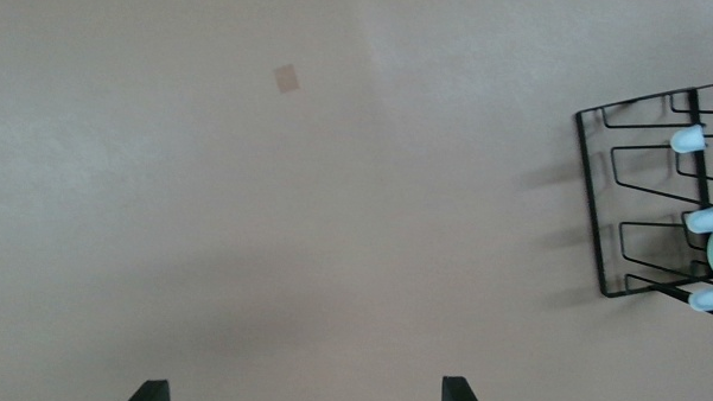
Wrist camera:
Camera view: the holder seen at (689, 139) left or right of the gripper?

Right

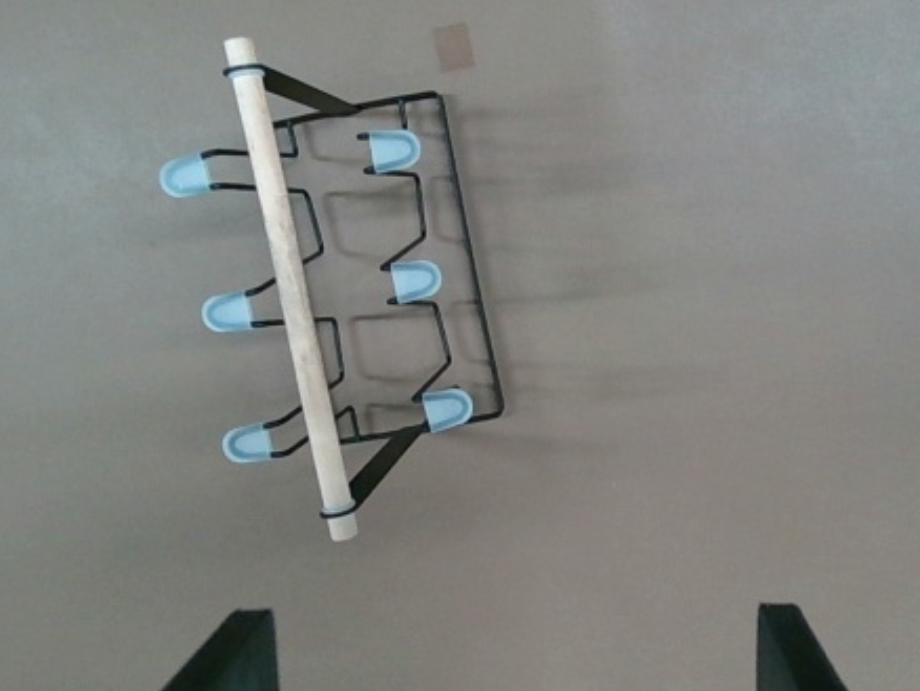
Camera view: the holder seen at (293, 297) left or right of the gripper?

Left

